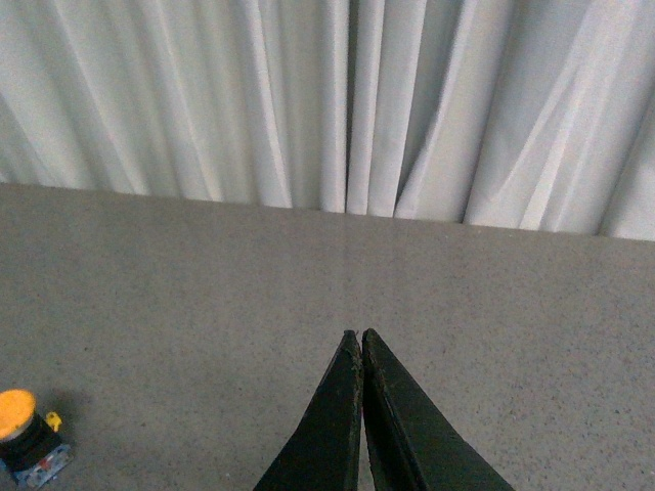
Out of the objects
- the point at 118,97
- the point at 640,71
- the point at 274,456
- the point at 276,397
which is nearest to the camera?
the point at 274,456

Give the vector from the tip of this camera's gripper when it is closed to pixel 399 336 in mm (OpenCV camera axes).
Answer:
(64, 63, 308)

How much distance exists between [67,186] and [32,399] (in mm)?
546

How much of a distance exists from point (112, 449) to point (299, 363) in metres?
0.17

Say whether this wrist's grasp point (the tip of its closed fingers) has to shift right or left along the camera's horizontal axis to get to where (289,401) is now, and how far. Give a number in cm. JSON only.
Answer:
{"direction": "left", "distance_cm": 4.1}

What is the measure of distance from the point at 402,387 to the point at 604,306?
456mm

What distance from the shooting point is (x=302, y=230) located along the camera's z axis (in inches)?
22.92

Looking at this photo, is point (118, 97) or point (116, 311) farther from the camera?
point (118, 97)

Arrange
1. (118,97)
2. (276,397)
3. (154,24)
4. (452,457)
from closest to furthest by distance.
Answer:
(452,457) → (276,397) → (154,24) → (118,97)

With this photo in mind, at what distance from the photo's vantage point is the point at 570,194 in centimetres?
52.4

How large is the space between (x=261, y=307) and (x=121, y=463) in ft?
0.63

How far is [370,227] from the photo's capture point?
58.1 centimetres

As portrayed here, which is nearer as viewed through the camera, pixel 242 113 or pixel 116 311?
pixel 116 311

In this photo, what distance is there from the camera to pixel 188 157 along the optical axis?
621 mm

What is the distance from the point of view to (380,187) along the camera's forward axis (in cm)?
57.0

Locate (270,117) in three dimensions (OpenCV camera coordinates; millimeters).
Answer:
(-76, -178, 544)

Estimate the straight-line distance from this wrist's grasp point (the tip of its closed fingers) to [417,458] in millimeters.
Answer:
41

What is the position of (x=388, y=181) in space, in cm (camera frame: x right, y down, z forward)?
(8.3, -9.4, 55.9)

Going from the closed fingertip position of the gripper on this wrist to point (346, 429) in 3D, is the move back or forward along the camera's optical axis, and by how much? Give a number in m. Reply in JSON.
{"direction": "back", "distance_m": 0.034}

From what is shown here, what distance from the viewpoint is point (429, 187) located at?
568 millimetres

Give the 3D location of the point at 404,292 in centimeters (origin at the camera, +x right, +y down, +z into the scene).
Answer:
(8.7, 4.7, 46.3)

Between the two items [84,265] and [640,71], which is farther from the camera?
[84,265]

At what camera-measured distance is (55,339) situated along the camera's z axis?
0.42m

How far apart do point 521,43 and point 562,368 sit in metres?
0.33

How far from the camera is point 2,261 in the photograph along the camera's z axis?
0.53m

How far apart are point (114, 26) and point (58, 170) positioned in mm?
282

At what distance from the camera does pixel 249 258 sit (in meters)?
0.53
